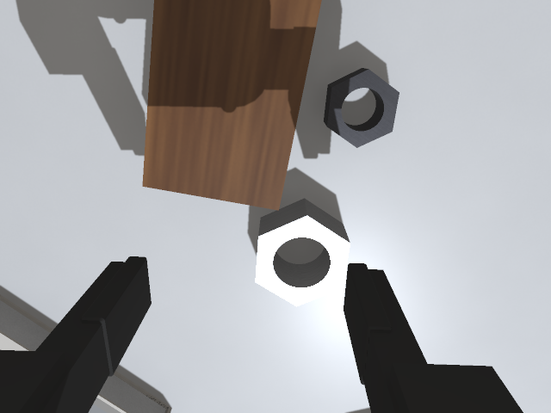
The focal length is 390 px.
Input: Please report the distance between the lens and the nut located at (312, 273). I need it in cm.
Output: 17.9 centimeters.
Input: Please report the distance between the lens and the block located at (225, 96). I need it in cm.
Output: 12.4 centimeters.
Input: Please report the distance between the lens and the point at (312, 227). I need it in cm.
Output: 16.0 centimeters.
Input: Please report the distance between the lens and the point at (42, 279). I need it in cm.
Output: 19.4 centimeters.
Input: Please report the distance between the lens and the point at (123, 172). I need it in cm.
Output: 17.3 centimeters.
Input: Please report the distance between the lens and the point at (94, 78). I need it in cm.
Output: 15.9 centimeters.
